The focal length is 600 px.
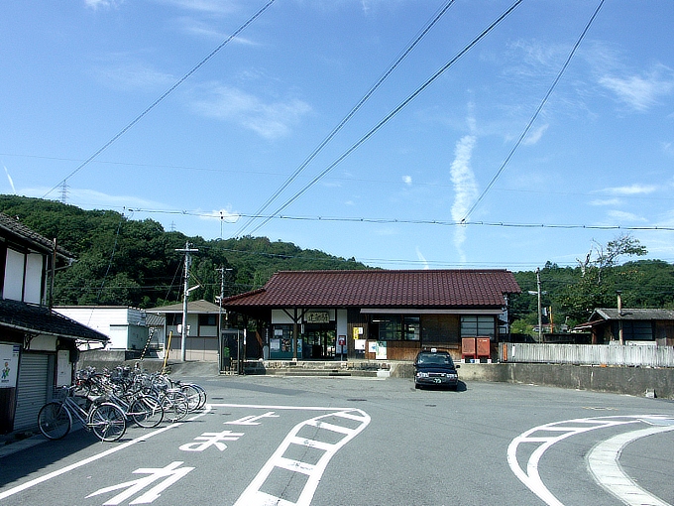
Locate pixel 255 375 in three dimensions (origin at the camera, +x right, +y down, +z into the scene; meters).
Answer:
(-4.36, 6.52, 32.00)

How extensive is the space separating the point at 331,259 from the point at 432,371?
112 ft

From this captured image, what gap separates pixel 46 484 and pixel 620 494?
8.18m

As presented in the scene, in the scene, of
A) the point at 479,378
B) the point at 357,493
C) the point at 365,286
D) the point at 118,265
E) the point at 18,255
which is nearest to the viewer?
the point at 357,493

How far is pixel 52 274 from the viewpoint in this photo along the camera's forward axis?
682 inches

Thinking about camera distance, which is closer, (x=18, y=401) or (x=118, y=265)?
(x=18, y=401)

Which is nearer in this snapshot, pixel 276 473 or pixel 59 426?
pixel 276 473

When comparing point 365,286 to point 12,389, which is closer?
point 12,389

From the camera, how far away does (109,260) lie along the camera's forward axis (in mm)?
60562

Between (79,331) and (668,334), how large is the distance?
32841mm

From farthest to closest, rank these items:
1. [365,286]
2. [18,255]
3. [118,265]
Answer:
[118,265] → [365,286] → [18,255]

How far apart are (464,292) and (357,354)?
7306mm

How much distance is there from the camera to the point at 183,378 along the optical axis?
1220 inches

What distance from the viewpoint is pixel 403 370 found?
3103 centimetres

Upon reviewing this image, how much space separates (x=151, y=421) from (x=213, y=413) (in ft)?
7.45

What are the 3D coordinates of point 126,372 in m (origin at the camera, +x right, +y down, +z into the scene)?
(-7.22, 4.10, 20.59)

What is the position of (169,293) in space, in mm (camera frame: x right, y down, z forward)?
(-19019, 4571, 68375)

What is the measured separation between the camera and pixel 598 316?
40.3 metres

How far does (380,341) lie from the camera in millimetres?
34438

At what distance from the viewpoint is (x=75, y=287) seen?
6306 cm

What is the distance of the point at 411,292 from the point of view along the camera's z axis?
36156mm

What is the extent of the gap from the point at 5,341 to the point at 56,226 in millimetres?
32375

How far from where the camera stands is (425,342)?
112 ft
